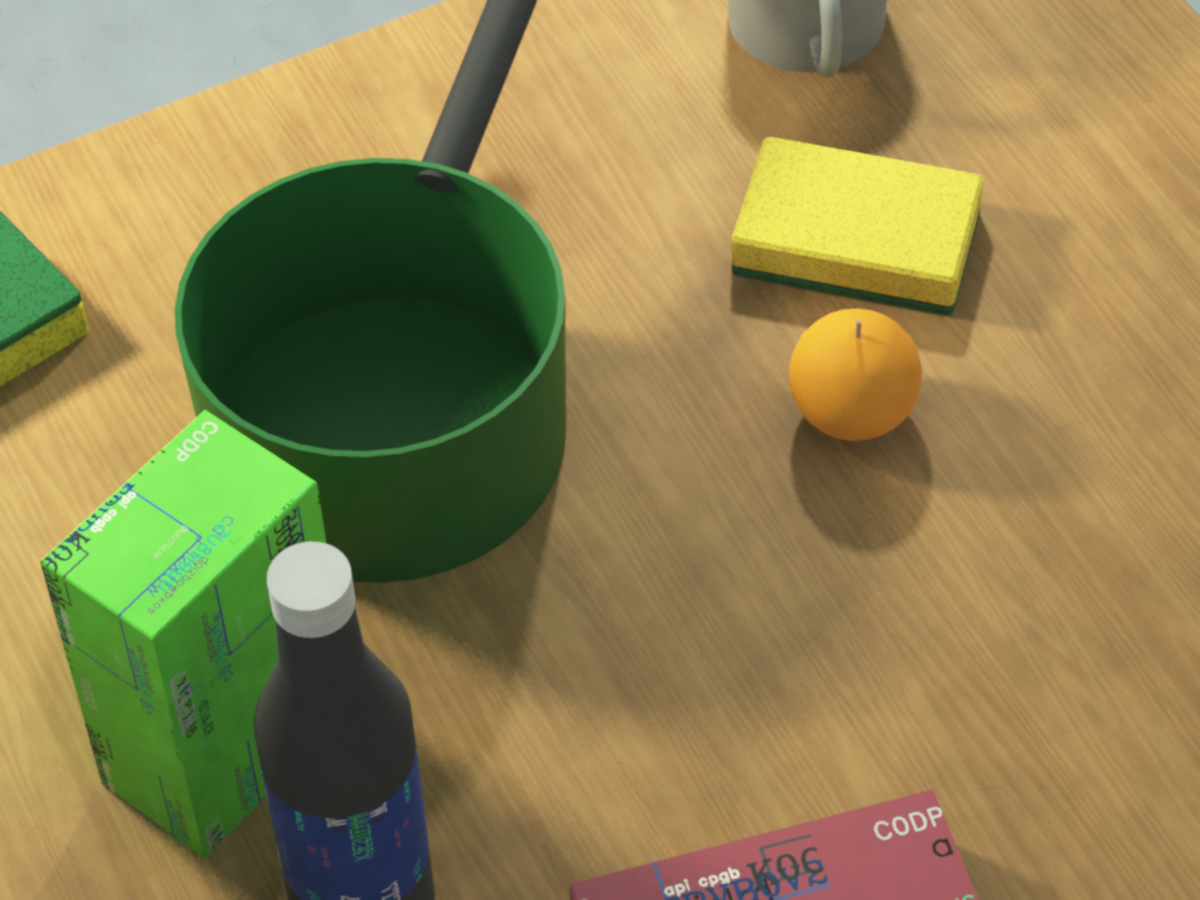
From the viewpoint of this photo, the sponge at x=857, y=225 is 4.9 feet away.
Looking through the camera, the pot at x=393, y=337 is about 4.9 feet away.
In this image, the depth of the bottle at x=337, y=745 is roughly 3.9 feet.
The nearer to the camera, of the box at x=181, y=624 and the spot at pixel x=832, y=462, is the box at x=181, y=624.
